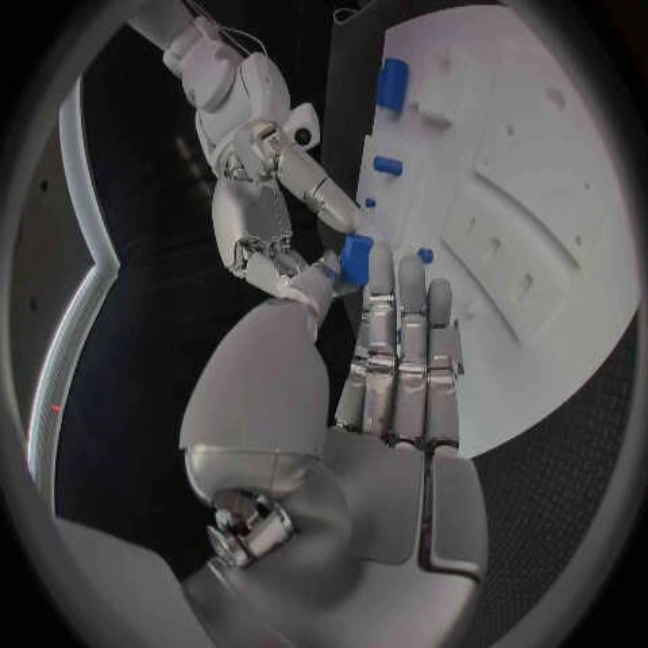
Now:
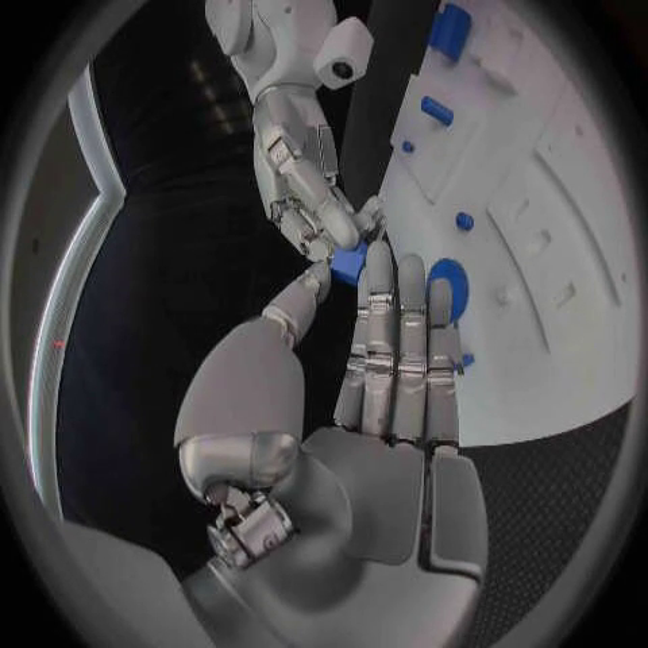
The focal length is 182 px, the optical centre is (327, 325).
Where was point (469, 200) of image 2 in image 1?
[426, 235]
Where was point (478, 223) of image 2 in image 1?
[437, 253]
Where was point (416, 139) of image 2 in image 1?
[375, 195]
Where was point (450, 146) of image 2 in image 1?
[403, 193]
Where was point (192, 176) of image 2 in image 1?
[182, 251]
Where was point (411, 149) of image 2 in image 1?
[372, 204]
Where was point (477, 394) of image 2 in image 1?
[465, 408]
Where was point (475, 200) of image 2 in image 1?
[431, 234]
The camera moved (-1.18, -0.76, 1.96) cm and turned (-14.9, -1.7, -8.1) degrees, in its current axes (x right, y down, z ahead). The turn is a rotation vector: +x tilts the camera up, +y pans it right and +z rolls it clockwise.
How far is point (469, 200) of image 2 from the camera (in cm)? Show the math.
Match in image 1: (426, 235)
Lens distortion: too large to triangulate
Depth ~ 13.5 cm
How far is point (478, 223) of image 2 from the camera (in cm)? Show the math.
Match in image 1: (437, 253)
Lens distortion: too large to triangulate
Depth ~ 13.0 cm
